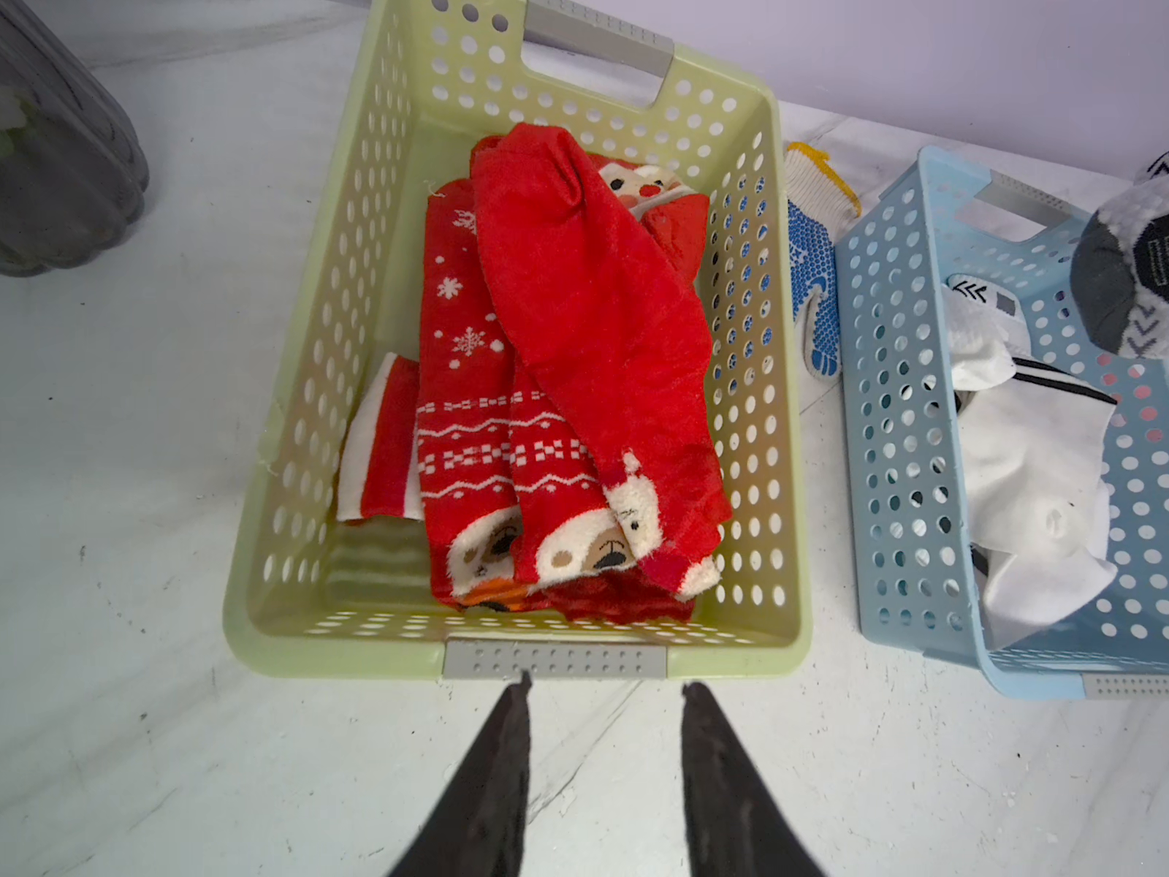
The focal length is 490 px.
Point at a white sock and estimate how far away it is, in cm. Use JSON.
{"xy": [1031, 424], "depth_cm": 29.7}
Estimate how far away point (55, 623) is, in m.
0.196
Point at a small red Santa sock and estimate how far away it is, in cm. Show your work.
Pixel: (466, 357)
Opposite edges: (453, 181), (474, 587)
Apparent span = √((474 - 453)² + (587 - 181)²) = 407 px
Real span ≈ 20.2 cm
Depth = focal length · real span / apparent span = 490 · 20.2 / 407 = 24.3 cm
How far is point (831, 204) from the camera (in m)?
0.382
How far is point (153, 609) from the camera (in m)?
0.206
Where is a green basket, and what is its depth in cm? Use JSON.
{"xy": [457, 52], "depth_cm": 26.3}
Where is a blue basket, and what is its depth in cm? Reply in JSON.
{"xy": [1153, 641], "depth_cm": 31.8}
